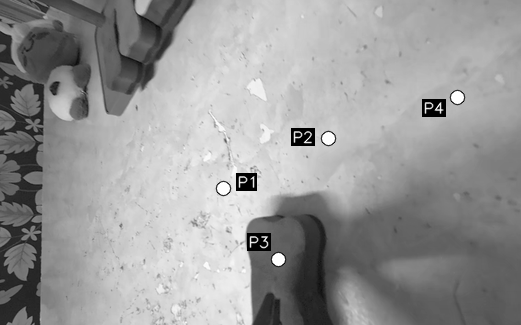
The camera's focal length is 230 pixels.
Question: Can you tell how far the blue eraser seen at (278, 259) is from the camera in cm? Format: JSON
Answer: {"value_cm": 10.1}

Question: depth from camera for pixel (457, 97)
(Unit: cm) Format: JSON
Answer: {"value_cm": 8.1}

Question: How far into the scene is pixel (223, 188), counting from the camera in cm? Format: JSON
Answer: {"value_cm": 16.6}

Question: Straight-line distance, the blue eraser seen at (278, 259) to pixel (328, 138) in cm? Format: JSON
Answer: {"value_cm": 6.0}

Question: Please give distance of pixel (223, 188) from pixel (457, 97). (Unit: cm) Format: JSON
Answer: {"value_cm": 13.7}

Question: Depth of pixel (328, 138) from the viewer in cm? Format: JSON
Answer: {"value_cm": 11.5}

